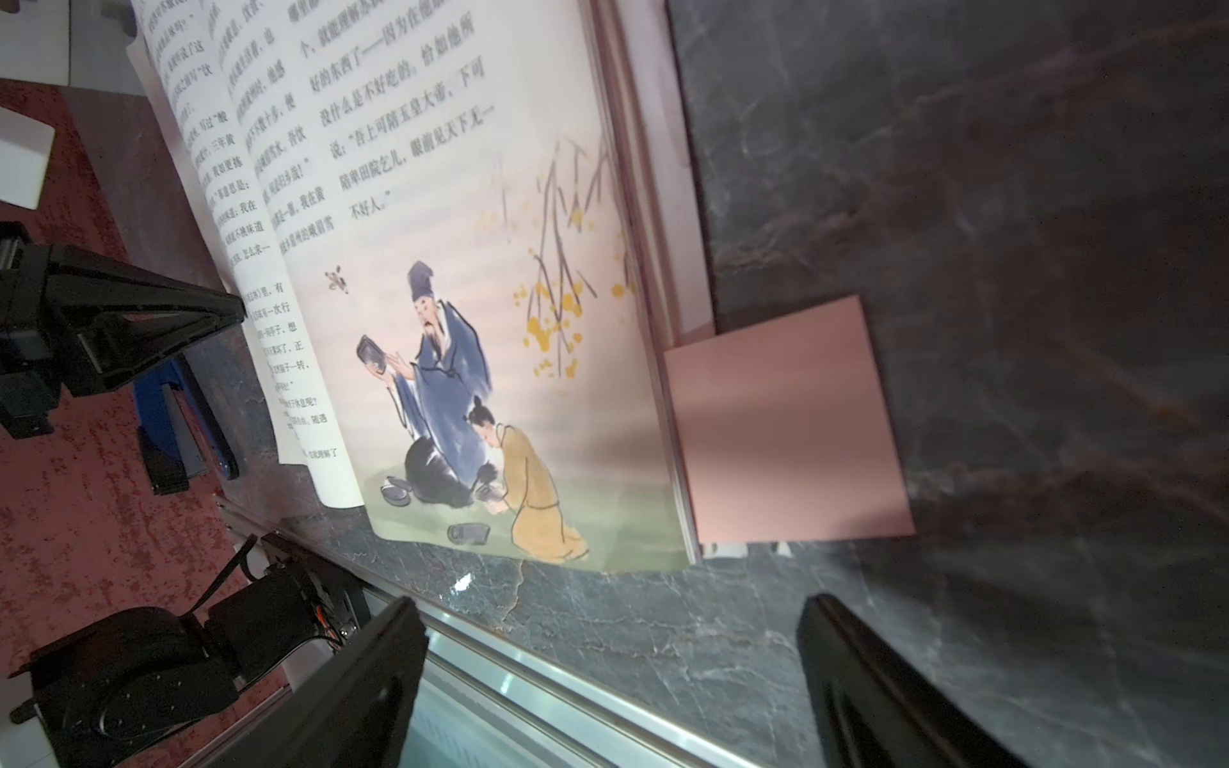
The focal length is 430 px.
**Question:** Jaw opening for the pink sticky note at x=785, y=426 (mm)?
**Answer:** ~51 millimetres

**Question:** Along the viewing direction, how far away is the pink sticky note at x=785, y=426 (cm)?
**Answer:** ~10.4 centimetres

